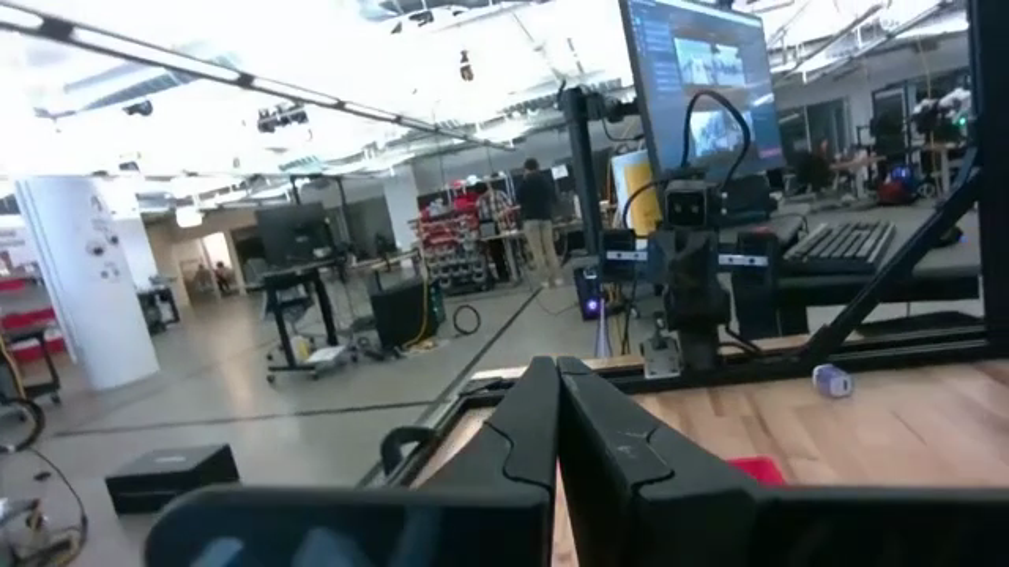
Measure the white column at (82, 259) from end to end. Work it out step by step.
Actual span ≈ 187.7 cm
Edge pixels: (54, 177), (125, 383)
Span in the image = √((125 - 54)² + (383 - 177)²) = 218 px
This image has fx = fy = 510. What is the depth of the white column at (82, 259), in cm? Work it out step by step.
Depth = focal length · actual span / span in the image = 510 · 187.7 / 218 = 439.1 cm
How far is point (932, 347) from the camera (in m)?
0.651
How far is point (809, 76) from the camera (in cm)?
464.2
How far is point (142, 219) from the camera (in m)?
5.227
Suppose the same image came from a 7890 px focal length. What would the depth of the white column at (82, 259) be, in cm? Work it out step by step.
Depth = focal length · actual span / span in the image = 7890 · 187.7 / 218 = 6793.4 cm
